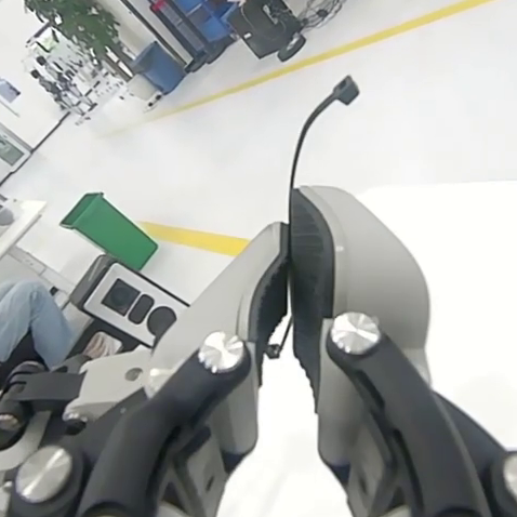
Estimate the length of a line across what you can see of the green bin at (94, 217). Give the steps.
Real size ~ 47.6 cm
Edges: (75, 205), (147, 260)
Size in the image = sqrt((147 - 75)**2 + (260 - 205)**2) = 91 px
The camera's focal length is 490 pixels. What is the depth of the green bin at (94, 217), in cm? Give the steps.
Depth = focal length * real size / size in the image = 490 * 47.6 / 91 = 256.3 cm
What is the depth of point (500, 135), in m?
1.56
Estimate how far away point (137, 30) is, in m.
5.39
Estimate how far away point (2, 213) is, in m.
2.69
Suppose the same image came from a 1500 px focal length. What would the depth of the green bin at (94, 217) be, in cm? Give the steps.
Depth = focal length * real size / size in the image = 1500 * 47.6 / 91 = 784.6 cm
